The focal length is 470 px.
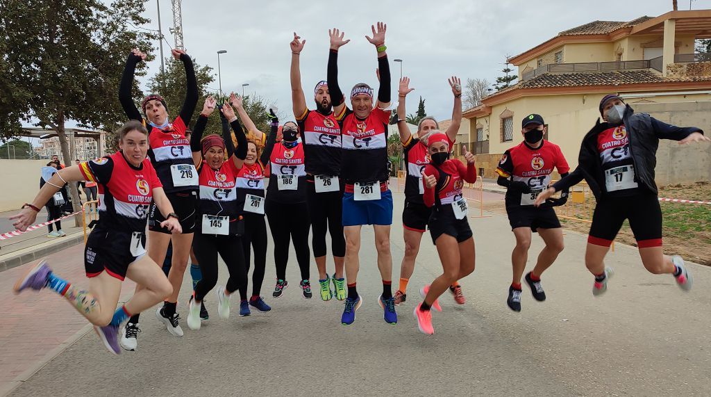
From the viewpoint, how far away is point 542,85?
3044cm

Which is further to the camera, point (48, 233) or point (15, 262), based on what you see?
point (48, 233)

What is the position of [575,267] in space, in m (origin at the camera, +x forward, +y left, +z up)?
(7.91, -3.68, -1.15)

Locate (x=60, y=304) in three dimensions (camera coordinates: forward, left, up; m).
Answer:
(6.75, 4.22, -1.52)

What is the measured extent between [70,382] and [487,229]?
35.9ft

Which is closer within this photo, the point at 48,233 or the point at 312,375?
the point at 312,375

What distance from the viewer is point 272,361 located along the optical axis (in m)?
4.29

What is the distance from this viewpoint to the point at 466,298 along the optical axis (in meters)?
6.25

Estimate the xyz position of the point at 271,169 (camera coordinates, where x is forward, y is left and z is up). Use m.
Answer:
(6.01, 1.08, 0.37)

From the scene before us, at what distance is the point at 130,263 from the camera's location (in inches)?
163

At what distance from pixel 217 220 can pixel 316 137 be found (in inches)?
56.6

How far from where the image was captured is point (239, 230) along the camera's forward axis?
531 cm

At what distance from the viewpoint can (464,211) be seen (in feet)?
16.4

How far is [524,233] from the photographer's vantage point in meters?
5.29

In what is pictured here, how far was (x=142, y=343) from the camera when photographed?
4957 millimetres

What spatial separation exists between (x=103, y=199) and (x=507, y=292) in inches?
200

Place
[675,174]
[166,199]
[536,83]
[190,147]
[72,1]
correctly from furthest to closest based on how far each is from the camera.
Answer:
1. [536,83]
2. [675,174]
3. [72,1]
4. [190,147]
5. [166,199]

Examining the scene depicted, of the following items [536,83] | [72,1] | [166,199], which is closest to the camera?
[166,199]

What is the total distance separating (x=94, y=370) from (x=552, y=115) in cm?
3021

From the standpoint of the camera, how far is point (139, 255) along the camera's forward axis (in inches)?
165

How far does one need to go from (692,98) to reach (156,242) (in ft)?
102

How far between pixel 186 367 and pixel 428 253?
624 cm

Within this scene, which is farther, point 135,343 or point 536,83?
point 536,83
